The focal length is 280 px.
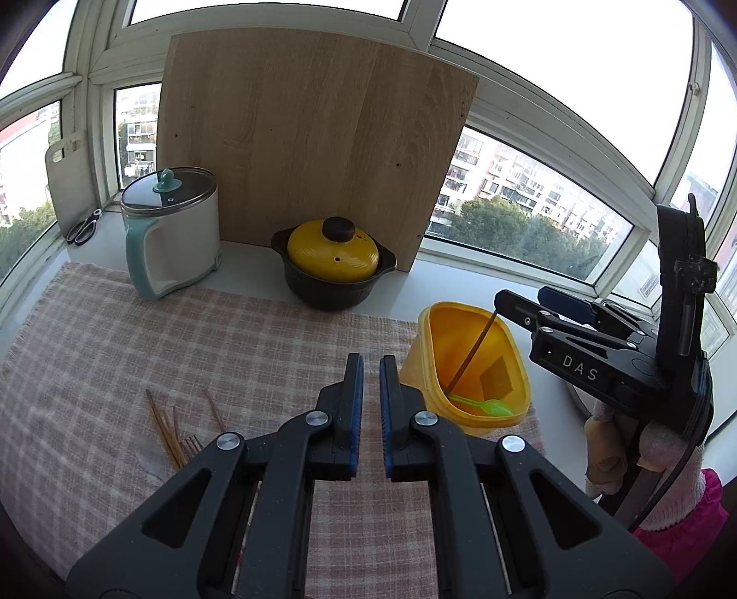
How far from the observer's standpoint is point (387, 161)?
0.445 m

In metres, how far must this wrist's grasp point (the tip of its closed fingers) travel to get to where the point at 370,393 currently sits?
0.249

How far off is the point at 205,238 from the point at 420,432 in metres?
0.428

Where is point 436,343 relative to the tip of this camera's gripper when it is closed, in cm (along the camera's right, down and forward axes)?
(8.5, 3.2, 21.9)

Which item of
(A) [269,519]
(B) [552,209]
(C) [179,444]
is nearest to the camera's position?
(A) [269,519]

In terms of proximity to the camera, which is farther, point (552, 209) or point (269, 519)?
point (552, 209)

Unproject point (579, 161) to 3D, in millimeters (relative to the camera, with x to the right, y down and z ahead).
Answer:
(466, -287, 455)

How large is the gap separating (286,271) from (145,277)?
0.217 meters

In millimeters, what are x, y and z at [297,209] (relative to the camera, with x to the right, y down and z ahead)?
(-129, -146, 488)

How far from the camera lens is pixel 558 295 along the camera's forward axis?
199mm

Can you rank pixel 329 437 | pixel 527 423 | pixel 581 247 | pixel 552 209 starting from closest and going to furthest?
pixel 329 437 < pixel 527 423 < pixel 552 209 < pixel 581 247

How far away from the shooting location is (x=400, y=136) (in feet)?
1.372

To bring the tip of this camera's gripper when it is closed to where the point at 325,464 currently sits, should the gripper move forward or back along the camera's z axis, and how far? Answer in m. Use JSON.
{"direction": "back", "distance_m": 0.065}

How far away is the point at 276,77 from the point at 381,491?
0.592 meters

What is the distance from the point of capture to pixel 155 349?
0.997 feet

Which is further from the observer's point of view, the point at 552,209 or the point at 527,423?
the point at 552,209

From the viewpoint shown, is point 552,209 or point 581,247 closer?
point 552,209

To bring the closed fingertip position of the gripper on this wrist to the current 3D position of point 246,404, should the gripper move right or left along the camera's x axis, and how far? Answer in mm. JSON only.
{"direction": "left", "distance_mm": 147}

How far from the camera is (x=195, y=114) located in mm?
354

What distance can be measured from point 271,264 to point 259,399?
0.861 feet

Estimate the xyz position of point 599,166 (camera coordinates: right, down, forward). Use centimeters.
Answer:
(53.7, -29.1, 45.3)

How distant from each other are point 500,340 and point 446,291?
0.893ft

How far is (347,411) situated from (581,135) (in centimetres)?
67.1

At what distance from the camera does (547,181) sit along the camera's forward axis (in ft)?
1.867

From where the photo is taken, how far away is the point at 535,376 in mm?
453

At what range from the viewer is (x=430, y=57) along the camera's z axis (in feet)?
1.089

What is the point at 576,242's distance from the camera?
0.688m
